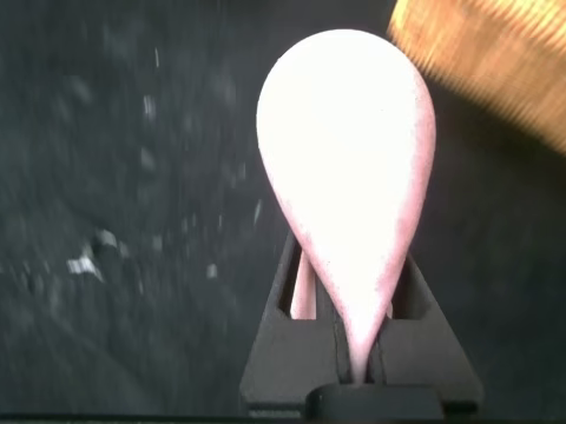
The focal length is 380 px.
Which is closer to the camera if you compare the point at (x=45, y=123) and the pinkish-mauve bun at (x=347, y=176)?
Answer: the pinkish-mauve bun at (x=347, y=176)
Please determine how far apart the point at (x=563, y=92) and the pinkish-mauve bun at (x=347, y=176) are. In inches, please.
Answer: 4.9 in
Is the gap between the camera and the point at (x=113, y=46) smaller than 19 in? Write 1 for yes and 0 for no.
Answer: 1
